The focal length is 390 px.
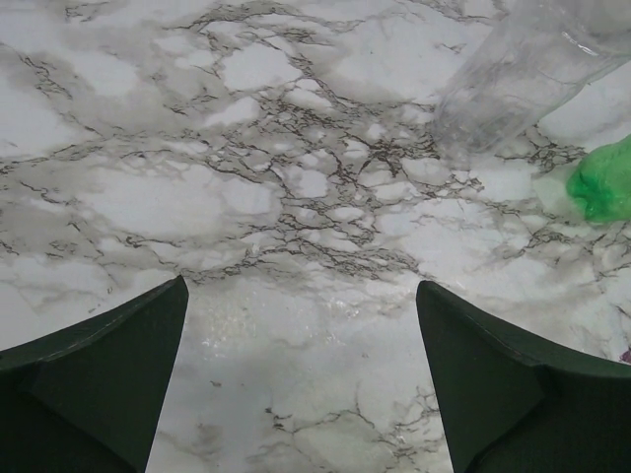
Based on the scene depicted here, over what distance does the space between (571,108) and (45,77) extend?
41.9cm

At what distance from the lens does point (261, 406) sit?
8.62 inches

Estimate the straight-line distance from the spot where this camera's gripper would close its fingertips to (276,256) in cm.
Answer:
9.9

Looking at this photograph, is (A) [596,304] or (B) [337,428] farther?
(A) [596,304]

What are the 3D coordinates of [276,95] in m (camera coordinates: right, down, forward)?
(-0.031, -0.107, 0.281)

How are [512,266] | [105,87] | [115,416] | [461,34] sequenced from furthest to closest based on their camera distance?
[461,34] → [512,266] → [105,87] → [115,416]

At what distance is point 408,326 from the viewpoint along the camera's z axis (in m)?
0.25

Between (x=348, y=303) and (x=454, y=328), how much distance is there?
14.0cm

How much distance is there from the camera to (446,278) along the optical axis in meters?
0.27

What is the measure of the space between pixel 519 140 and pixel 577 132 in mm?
67

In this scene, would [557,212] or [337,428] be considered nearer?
[337,428]

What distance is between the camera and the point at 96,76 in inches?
9.96

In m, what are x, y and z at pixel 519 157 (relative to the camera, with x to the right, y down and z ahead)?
(0.166, -0.070, 0.318)

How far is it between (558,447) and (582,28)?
0.20 meters

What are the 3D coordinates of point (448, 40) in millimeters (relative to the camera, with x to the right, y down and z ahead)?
(114, -177, 338)

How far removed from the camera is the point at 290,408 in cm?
22.2

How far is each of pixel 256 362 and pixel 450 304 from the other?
142mm

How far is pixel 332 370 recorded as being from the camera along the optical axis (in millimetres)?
234

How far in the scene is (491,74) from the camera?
231mm

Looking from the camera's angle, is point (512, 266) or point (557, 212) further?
point (557, 212)

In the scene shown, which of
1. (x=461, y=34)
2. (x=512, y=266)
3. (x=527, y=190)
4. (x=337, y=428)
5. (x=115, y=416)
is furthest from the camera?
(x=461, y=34)

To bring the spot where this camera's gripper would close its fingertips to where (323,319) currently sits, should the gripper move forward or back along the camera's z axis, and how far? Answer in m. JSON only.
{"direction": "forward", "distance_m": 0.092}

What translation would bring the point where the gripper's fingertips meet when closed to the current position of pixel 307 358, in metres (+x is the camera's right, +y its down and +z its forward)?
(0.000, 0.052, 0.083)

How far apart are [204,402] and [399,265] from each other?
5.84 inches

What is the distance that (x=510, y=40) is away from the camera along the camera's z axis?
0.695 ft

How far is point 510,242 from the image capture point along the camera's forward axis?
29.1cm

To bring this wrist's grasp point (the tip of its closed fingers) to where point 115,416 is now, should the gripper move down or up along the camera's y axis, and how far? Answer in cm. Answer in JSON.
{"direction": "down", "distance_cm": 2.6}
